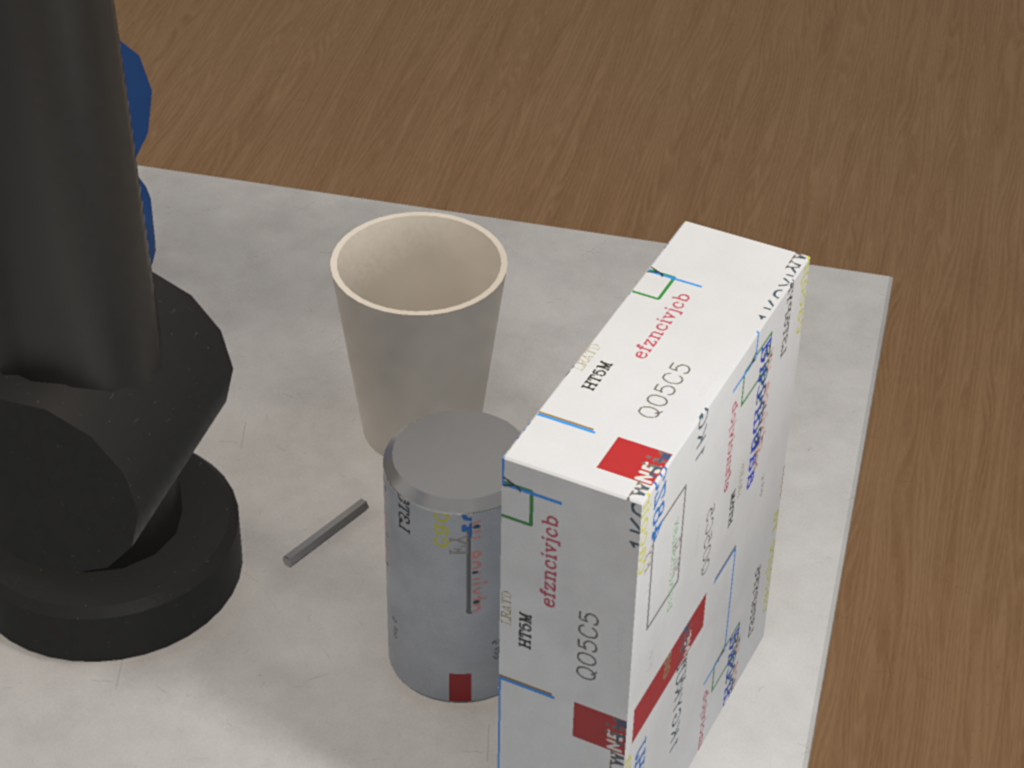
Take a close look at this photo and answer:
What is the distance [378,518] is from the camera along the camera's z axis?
1.07 m

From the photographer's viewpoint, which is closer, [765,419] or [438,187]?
[765,419]

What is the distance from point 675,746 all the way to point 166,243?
1.601 feet

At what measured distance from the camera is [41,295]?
0.89 metres

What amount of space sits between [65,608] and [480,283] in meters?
0.27

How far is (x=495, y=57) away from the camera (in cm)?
284.5

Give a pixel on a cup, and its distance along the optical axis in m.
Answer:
(417, 345), 1.042 m

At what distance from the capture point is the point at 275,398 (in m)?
1.14

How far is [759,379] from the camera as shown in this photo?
2.823ft

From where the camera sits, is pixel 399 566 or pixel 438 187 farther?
pixel 438 187

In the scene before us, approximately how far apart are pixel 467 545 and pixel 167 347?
166 millimetres

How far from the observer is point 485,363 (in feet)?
3.54

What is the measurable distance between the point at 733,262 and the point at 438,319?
20.2 centimetres

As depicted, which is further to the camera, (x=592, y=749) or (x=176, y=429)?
(x=176, y=429)

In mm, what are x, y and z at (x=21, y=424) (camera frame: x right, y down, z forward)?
(-206, 17, 919)

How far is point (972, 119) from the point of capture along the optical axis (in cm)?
274.3

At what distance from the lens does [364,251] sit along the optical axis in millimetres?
1089

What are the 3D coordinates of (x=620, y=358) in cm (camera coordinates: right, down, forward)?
(4.1, -1.0, 82.3)
